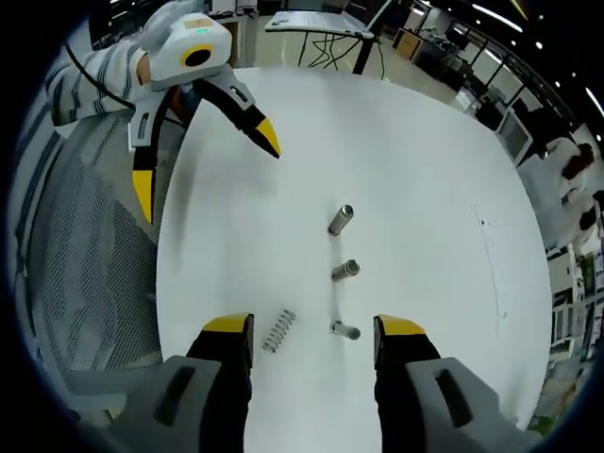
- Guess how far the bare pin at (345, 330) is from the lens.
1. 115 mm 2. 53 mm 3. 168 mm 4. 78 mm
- 3
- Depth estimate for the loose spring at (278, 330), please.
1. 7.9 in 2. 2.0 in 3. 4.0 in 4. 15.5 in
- 1
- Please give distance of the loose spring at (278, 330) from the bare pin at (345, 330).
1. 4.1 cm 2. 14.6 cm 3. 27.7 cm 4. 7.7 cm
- 4
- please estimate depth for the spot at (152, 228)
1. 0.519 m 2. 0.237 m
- 2
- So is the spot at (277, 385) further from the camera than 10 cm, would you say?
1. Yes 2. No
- 1
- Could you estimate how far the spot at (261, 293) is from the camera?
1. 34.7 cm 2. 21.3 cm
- 2
